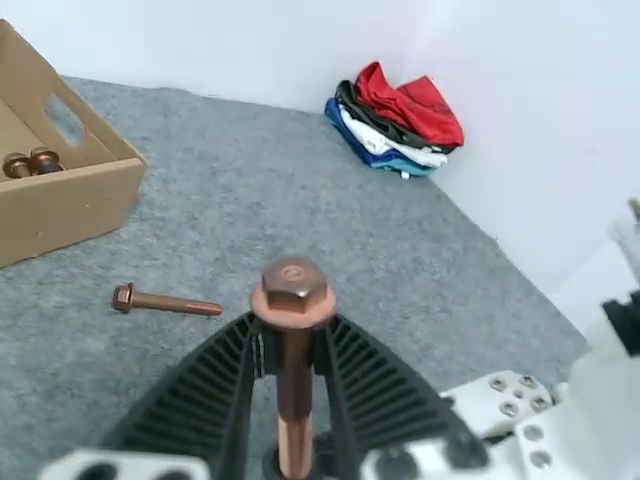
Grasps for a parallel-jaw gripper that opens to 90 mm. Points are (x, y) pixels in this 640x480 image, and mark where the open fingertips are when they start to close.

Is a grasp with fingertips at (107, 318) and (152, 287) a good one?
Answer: Yes

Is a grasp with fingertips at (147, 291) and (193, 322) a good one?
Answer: No

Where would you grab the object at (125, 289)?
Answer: [[165, 288], [171, 325]]

